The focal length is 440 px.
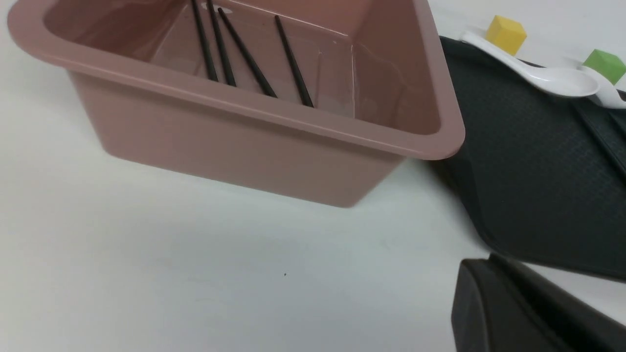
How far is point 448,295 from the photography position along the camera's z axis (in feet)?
0.923

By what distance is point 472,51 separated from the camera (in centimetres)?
51.8

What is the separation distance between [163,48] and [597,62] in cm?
52.5

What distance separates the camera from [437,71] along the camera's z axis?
0.285m

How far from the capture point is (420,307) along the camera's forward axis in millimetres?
268

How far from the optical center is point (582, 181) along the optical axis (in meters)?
0.407

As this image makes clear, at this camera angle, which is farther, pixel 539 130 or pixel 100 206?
pixel 539 130

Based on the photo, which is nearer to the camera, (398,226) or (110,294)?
(110,294)

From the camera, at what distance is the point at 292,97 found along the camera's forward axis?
383 mm

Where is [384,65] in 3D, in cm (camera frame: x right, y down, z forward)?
(5.8, -9.7, 36.9)

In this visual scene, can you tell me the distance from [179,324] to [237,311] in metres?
0.029

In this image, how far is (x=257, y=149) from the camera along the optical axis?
245 millimetres

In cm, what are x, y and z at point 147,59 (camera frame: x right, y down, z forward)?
(-13.2, -9.7, 35.1)

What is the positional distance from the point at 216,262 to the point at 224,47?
22.3 centimetres

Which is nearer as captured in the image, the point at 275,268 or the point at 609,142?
the point at 275,268

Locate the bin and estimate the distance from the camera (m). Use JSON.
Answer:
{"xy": [293, 120], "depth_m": 0.205}

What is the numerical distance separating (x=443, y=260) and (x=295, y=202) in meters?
0.108

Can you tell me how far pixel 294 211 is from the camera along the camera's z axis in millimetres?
291
